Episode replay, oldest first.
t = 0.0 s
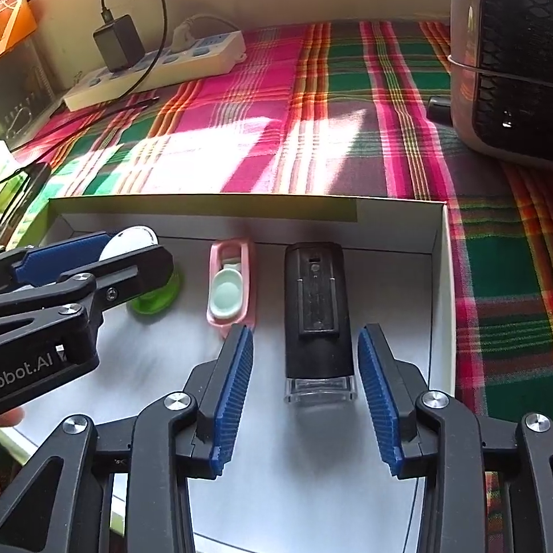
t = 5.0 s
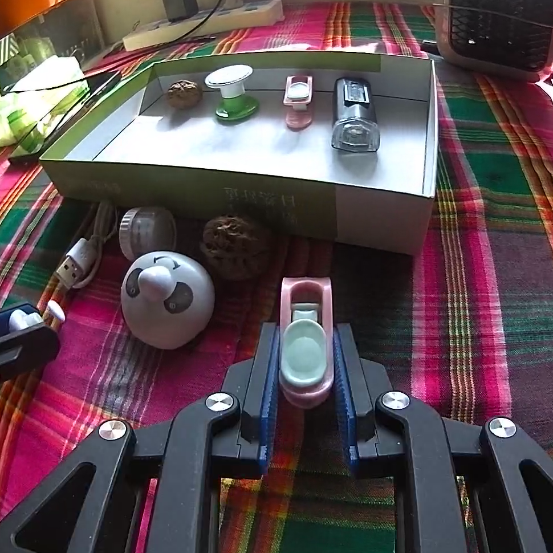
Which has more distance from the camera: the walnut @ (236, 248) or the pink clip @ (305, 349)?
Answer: walnut
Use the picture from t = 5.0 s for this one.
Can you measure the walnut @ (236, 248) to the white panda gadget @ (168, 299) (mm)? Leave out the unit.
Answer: 34
